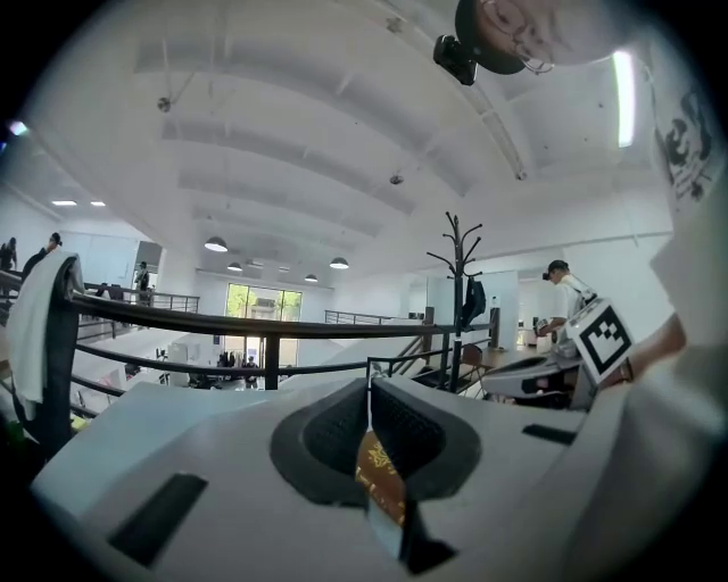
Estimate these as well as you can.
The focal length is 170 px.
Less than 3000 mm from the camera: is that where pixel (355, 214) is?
nope
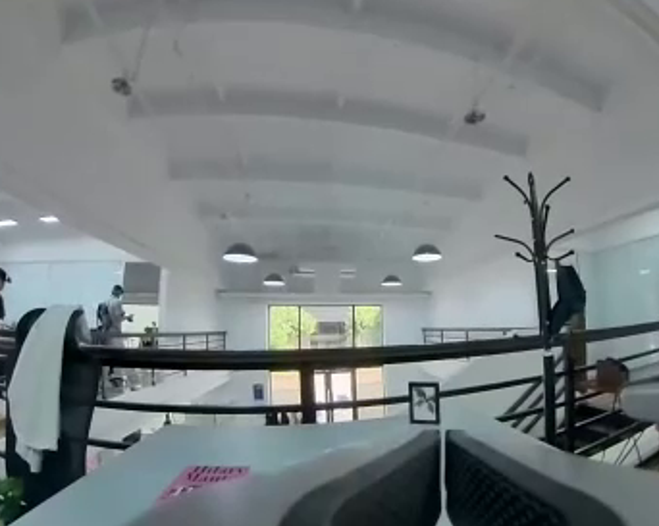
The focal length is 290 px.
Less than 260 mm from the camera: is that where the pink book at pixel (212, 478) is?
nope
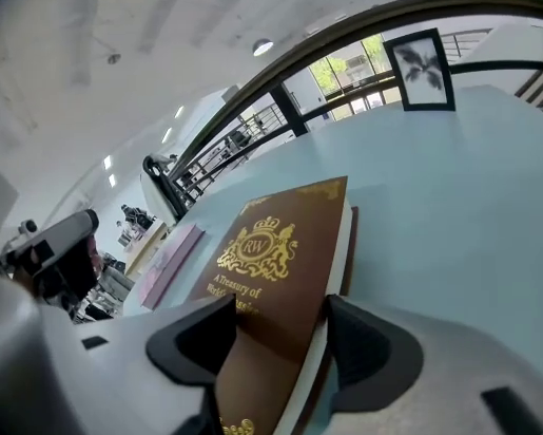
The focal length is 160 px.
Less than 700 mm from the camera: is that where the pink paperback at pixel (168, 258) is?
yep
